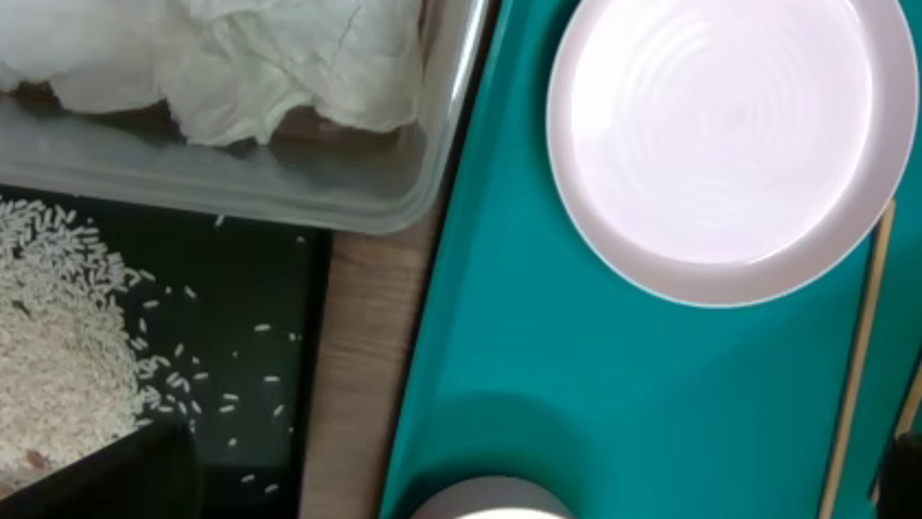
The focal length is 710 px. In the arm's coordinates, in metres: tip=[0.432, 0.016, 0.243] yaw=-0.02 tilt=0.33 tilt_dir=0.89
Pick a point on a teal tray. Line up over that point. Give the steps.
Teal tray: pixel (620, 395)
Spot straight below the gripper: (431, 179)
Gap right in the picture ≈ 0.095 m
Gap up in the picture ≈ -0.118 m
Picture right, in the arm's axes = (cos(yaw), sin(yaw)) = (cos(-0.02), sin(-0.02)) = (1.000, -0.020)
Picture up, in the arm's axes = (-sin(yaw), cos(yaw)) = (0.020, 1.000)
Move = gap right × picture right + gap up × picture up = 0.095 × (1.000, -0.020) + (-0.118) × (0.020, 1.000) = (0.093, -0.120) m
New position = tip + move = (0.432, 0.016) + (0.093, -0.120) = (0.525, -0.104) m
Distance to move = √(0.093² + (-0.120)²) = 0.152 m
Lined up before moving (within 0.02 m)? 0.152 ≥ 0.02, so no
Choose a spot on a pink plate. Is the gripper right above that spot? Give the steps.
Pink plate: pixel (732, 104)
Spot straight below the gripper: (431, 179)
Gap right in the picture ≈ 0.145 m
Gap up in the picture ≈ 0.035 m
Picture right, in the arm's axes = (cos(yaw), sin(yaw)) = (cos(-0.02), sin(-0.02)) = (1.000, -0.020)
Picture up, in the arm's axes = (-sin(yaw), cos(yaw)) = (0.020, 1.000)
Move = gap right × picture right + gap up × picture up = 0.145 × (1.000, -0.020) + 0.035 × (0.020, 1.000) = (0.146, 0.032) m
New position = tip + move = (0.432, 0.016) + (0.146, 0.032) = (0.578, 0.048) m
Distance to move = √(0.146² + 0.032²) = 0.149 m
Lined up (within 0.02 m)? 0.149 ≥ 0.02, so no
